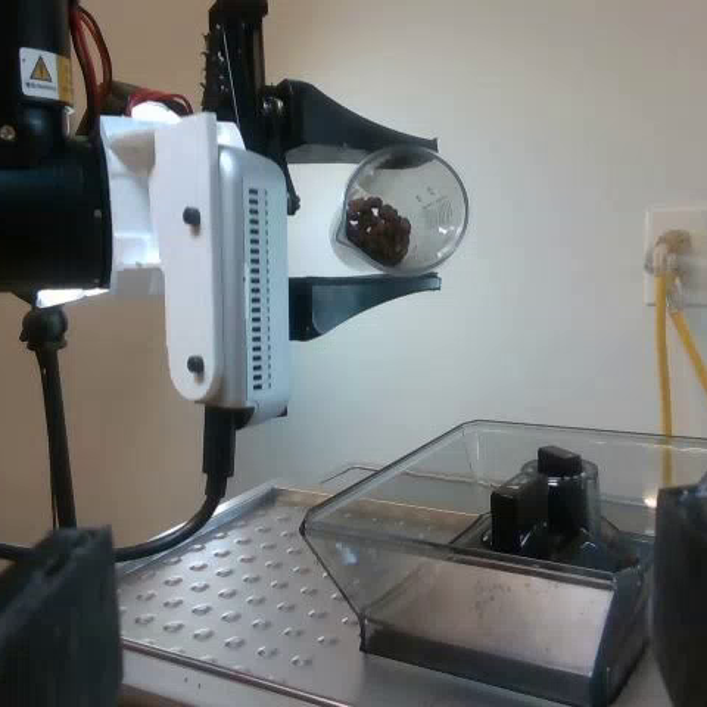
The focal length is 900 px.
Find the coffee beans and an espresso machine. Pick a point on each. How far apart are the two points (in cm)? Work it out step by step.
Coffee beans: at (379, 230), depth: about 37.6 cm
Espresso machine: at (229, 582), depth: about 44.7 cm
Gap in the image plane: about 18.0 cm
Depth gap = 44.7 - 37.6 = 7.1 cm
Distance = sqrt(gap in the image plane^2 + depth gap^2) = sqrt(18.0^2 + 7.1^2) = 19.3 cm
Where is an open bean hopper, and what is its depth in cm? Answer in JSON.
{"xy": [449, 589], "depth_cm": 33.7}
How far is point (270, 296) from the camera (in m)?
0.285
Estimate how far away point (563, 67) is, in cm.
118.0
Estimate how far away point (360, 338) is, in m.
1.385
